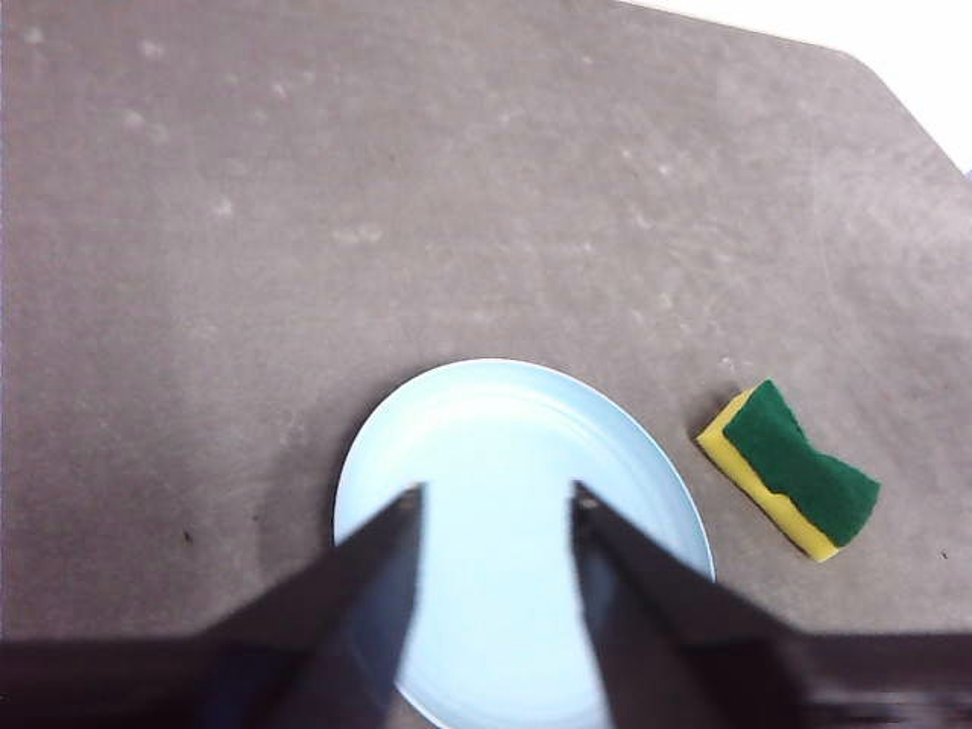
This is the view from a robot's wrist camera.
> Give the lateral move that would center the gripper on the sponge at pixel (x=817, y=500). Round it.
right 20 cm
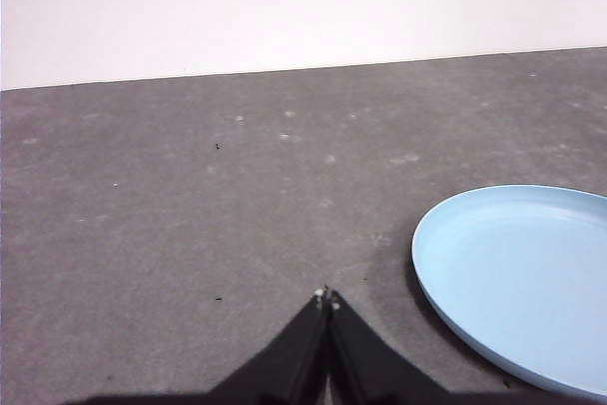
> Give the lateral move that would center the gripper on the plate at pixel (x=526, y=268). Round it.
right 14 cm
